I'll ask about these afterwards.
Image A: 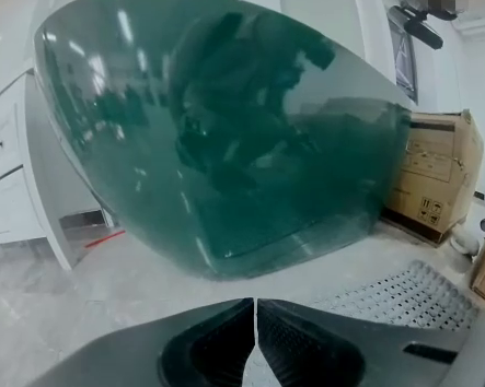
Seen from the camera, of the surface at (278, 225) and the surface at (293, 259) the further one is the surface at (293, 259).
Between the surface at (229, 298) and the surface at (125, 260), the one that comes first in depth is the surface at (229, 298).
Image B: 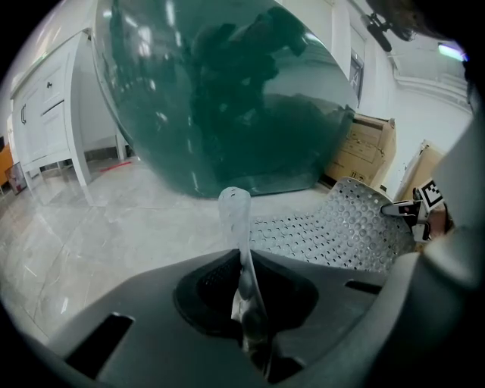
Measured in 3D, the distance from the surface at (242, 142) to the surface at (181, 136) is 140 millimeters.
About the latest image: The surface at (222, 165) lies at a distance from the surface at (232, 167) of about 28 millimeters.
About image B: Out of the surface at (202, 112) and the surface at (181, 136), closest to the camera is the surface at (202, 112).
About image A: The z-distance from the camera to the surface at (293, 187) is 322 millimeters.
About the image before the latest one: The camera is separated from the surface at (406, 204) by 552 millimeters.
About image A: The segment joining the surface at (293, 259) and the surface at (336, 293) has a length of 147 millimeters.
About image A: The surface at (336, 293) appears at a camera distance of 312 millimeters.
